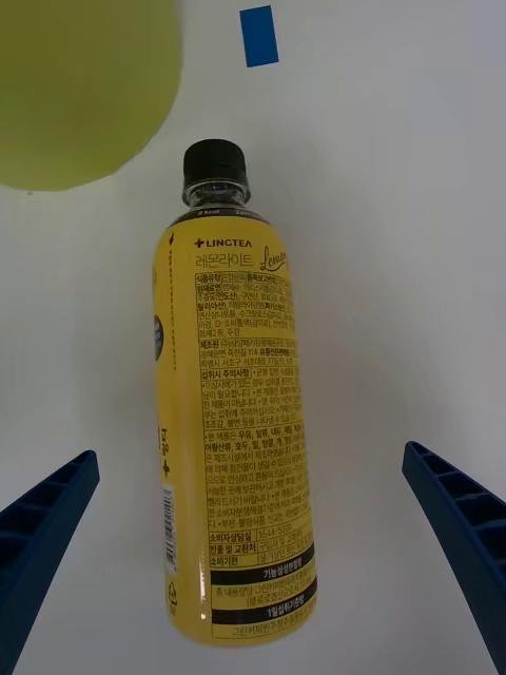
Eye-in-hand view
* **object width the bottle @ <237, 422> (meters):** 0.059
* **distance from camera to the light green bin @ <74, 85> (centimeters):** 17.4
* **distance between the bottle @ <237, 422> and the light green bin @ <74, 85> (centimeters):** 15.7
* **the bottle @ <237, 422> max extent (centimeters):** 20.4
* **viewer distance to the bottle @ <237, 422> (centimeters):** 15.4
